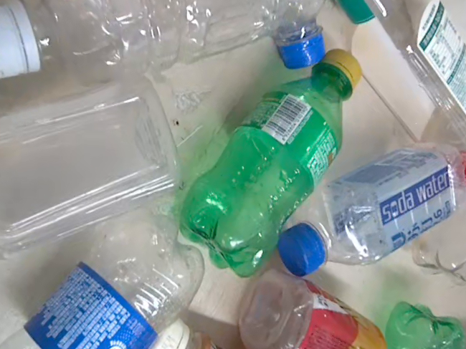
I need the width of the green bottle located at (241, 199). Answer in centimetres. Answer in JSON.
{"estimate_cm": 5.8}
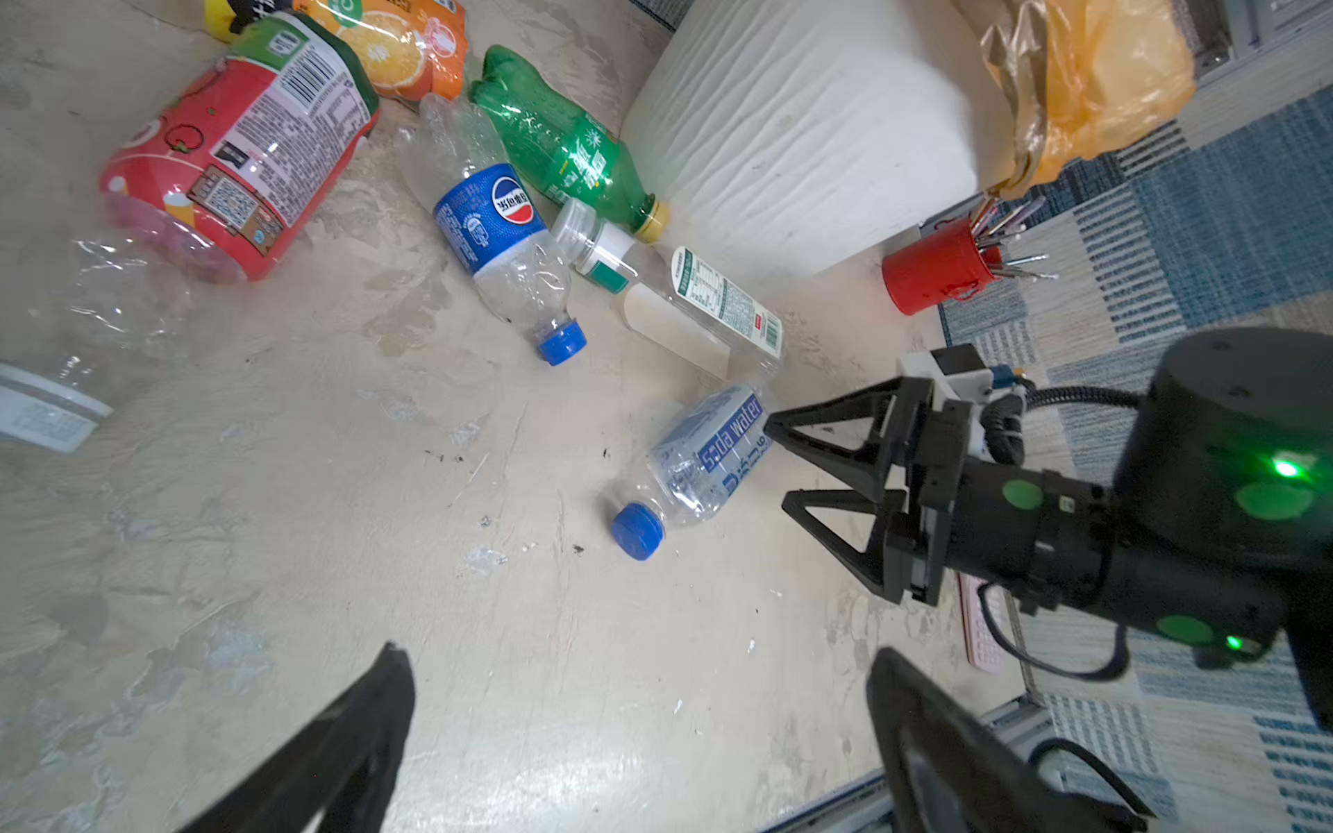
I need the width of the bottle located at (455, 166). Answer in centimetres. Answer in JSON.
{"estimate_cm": 5.3}
